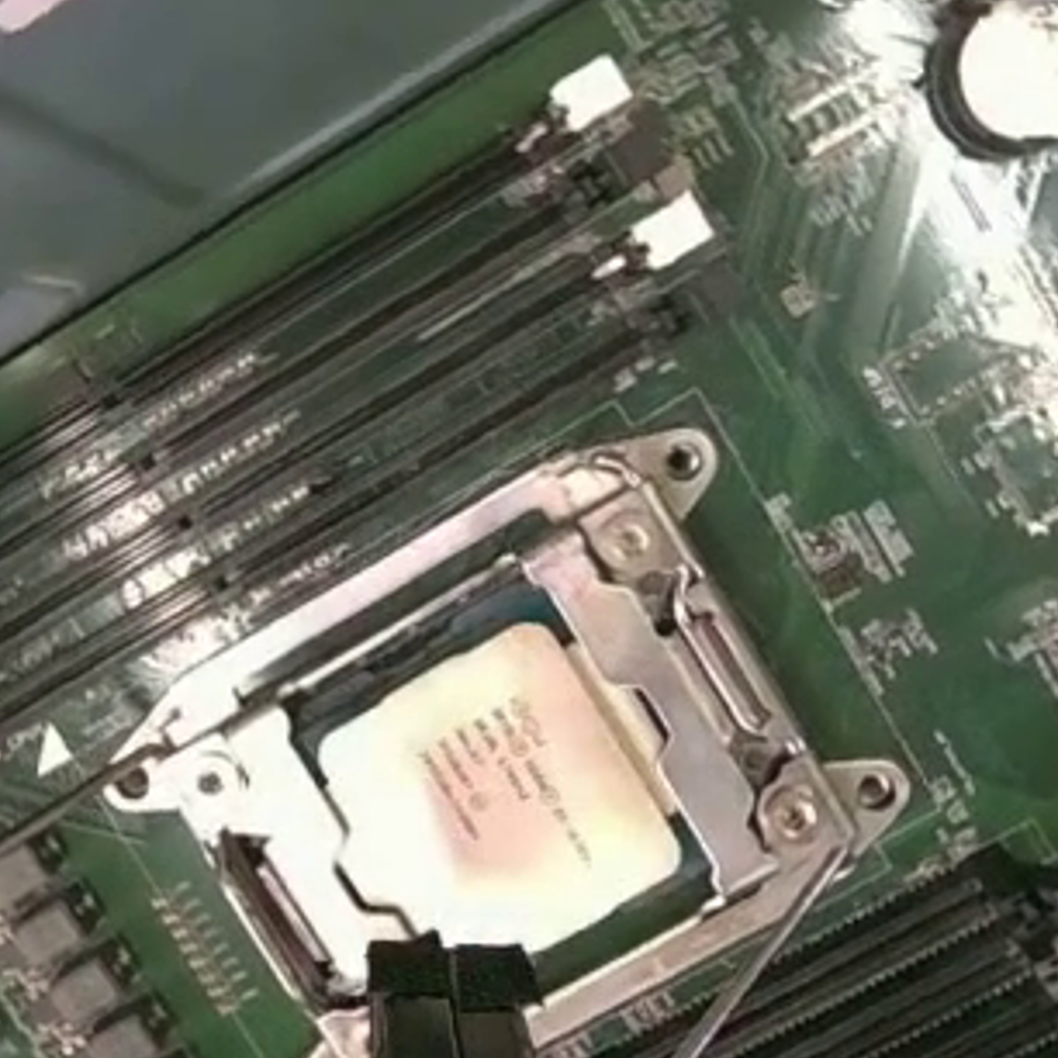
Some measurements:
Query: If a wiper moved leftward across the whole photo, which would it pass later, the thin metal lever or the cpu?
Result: the cpu
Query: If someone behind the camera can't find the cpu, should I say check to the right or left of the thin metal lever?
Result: left
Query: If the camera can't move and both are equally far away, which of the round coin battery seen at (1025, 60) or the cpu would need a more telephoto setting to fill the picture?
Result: the round coin battery
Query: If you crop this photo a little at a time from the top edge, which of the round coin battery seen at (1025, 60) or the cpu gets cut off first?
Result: the round coin battery
